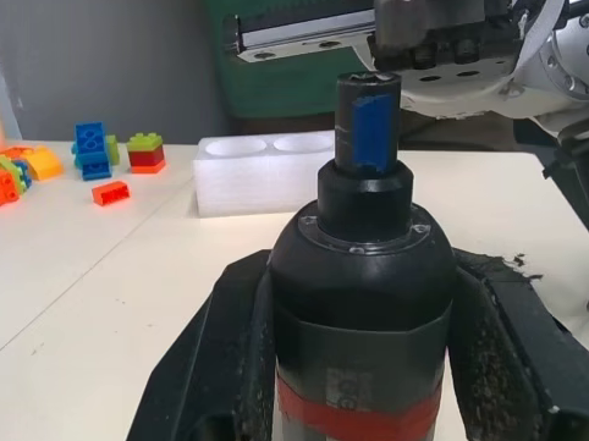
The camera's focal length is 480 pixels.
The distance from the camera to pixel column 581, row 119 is 21.2 cm.
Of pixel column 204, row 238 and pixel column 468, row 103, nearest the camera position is pixel column 468, row 103.
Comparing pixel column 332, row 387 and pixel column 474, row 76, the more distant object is pixel column 474, row 76.
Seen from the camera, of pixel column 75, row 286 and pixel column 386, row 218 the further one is pixel column 75, row 286.
